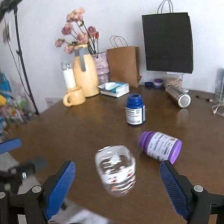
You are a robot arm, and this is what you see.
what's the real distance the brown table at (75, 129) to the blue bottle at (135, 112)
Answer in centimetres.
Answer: Estimated: 23.2cm.
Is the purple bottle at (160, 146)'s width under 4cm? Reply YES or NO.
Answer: NO
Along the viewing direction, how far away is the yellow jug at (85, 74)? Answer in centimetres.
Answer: About 70.0cm from the camera.
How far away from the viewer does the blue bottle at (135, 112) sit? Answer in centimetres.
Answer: Close to 43.5cm.
